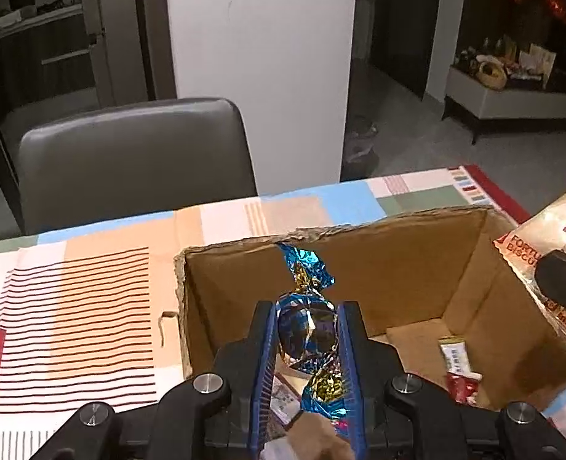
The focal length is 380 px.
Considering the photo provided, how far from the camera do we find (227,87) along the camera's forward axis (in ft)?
3.779

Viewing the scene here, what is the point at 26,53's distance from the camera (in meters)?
2.279

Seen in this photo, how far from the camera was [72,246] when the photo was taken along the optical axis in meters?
0.438

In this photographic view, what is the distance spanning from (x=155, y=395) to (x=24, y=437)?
0.482 feet

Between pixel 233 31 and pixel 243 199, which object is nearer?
pixel 243 199

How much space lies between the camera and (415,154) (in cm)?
198.0

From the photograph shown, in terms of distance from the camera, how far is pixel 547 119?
87.34 inches

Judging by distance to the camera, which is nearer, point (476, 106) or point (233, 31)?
point (233, 31)

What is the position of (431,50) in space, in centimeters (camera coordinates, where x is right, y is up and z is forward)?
(103.9, 127.2, 231.1)

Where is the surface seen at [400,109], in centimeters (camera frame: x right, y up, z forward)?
(80.6, 83.1, 242.3)

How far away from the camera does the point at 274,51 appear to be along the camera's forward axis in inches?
43.71

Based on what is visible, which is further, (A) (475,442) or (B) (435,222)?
(B) (435,222)

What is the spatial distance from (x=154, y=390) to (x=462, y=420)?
30.6 cm

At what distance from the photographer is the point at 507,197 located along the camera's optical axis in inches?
20.01

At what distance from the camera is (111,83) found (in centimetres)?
125.5

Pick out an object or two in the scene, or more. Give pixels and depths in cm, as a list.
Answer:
- small red-and-white snack packet (458,368): 29.3 cm
- open cardboard box (434,283): 30.3 cm
- patterned tablecloth (3,320): 34.7 cm
- blue foil-wrapped candy (308,329): 11.4 cm

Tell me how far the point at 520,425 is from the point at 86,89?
129.81 inches

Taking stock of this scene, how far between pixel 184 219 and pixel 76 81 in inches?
113.23
